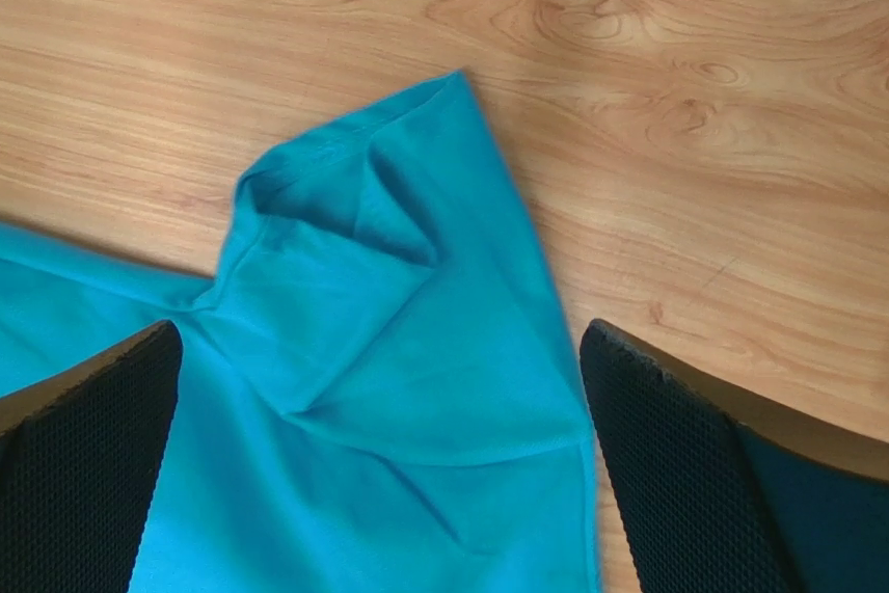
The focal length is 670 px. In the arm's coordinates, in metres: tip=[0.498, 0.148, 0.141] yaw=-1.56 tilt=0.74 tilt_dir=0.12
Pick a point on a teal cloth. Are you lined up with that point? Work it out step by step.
Teal cloth: at (375, 491)
Spot straight below the gripper: (419, 246)
Gap right in the picture ≈ -0.019 m
Gap up in the picture ≈ -0.108 m
Picture right, in the arm's axes = (cos(yaw), sin(yaw)) = (cos(-1.56), sin(-1.56)) = (0.011, -1.000)
Picture up, in the arm's axes = (-sin(yaw), cos(yaw)) = (1.000, 0.011)
Move = gap right × picture right + gap up × picture up = -0.019 × (0.011, -1.000) + (-0.108) × (1.000, 0.011) = (-0.108, 0.018) m
Goal = tip + move = (0.498, 0.148) + (-0.108, 0.018) = (0.390, 0.166) m
Length of the move = √((-0.108)² + 0.018²) = 0.109 m
Lined up (within 0.02 m)? 0.109 ≥ 0.02, so no
